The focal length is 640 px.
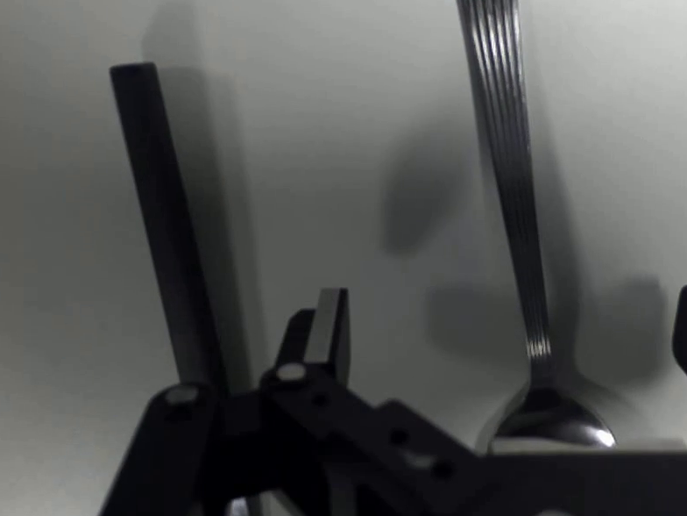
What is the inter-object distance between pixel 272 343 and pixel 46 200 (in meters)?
0.075

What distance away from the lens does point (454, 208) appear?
174 millimetres

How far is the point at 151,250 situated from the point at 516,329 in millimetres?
106

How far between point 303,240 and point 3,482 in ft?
0.453

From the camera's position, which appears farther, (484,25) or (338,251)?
(338,251)

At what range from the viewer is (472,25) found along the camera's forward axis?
0.156 meters

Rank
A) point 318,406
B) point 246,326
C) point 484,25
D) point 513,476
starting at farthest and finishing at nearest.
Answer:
1. point 246,326
2. point 484,25
3. point 318,406
4. point 513,476

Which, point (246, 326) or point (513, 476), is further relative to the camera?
point (246, 326)

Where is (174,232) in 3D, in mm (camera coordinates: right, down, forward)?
(-45, -7, 179)

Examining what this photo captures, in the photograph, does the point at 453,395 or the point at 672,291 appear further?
the point at 453,395

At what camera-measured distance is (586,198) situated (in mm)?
168

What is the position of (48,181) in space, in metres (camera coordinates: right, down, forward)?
(-0.081, -0.021, 0.186)

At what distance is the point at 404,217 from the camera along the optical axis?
177mm

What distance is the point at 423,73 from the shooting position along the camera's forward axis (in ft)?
0.531

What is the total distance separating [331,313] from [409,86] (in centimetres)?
6.3

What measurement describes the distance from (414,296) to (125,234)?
0.276 ft

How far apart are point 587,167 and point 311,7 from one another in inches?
3.24

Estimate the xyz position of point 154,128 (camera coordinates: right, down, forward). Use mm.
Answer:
(-48, -33, 168)

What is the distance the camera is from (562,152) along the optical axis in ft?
0.540

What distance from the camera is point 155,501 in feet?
0.285

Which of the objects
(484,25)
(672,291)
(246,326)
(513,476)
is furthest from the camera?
(246,326)

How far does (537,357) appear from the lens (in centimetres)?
18.7

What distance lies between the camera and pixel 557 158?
0.165 meters
